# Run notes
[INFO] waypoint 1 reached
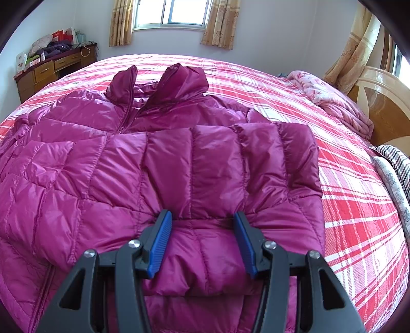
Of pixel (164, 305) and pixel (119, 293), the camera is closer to pixel (119, 293).
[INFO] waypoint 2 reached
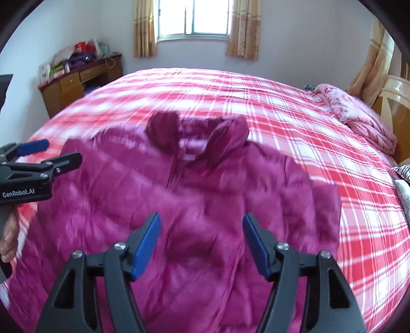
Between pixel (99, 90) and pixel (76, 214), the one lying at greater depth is pixel (99, 90).
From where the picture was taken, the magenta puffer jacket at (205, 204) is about 17.2 centimetres away.
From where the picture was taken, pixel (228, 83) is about 69.1 centimetres away.
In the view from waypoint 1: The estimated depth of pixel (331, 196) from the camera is 16.4 centimetres.
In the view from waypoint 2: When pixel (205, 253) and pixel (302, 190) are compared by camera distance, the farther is pixel (302, 190).
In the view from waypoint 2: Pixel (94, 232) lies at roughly 13.6 centimetres from the camera.
